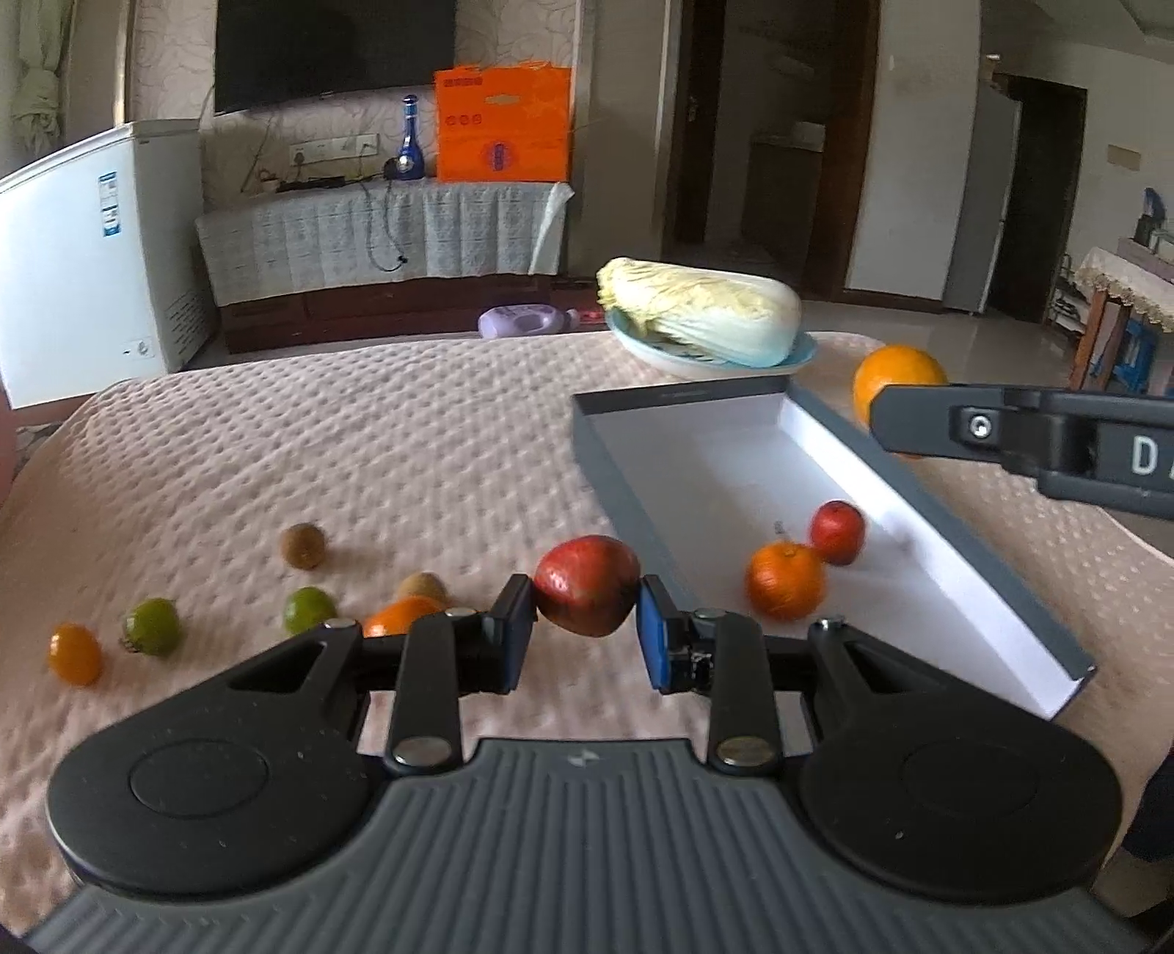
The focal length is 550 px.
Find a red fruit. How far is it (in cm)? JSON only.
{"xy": [588, 581], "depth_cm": 13.8}
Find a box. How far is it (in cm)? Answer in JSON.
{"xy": [503, 120], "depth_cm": 139.2}
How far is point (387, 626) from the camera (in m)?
0.198
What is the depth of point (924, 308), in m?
2.588
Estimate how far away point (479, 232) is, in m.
1.574
